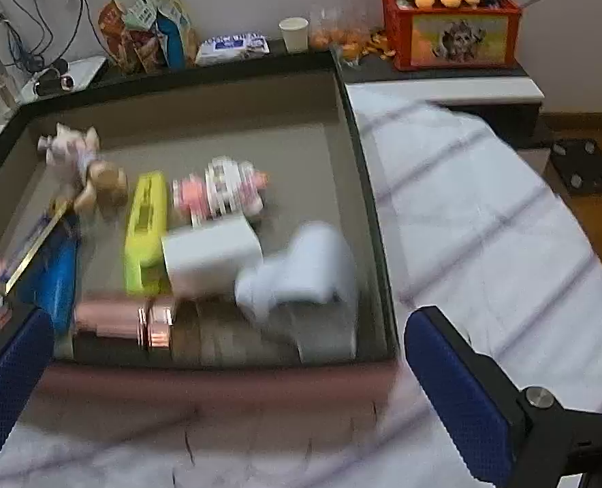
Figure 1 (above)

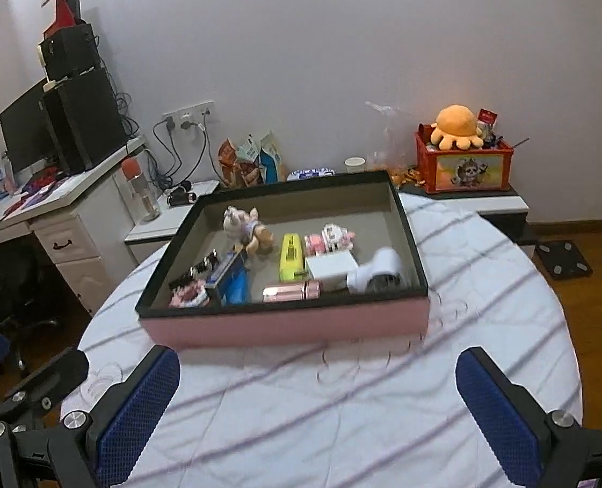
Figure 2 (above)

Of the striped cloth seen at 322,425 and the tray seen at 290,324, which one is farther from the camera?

the tray

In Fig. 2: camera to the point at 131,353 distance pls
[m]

0.325 m

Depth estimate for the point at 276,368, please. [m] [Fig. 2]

0.288 m

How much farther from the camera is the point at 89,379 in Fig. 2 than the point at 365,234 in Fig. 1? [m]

0.079 m

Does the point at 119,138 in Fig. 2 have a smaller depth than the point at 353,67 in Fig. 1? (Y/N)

N

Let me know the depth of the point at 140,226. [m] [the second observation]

1.222 m

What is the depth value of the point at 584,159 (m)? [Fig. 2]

1.092 m

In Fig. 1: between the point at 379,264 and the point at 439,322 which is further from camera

the point at 379,264

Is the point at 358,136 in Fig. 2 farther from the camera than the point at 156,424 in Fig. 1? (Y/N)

Y

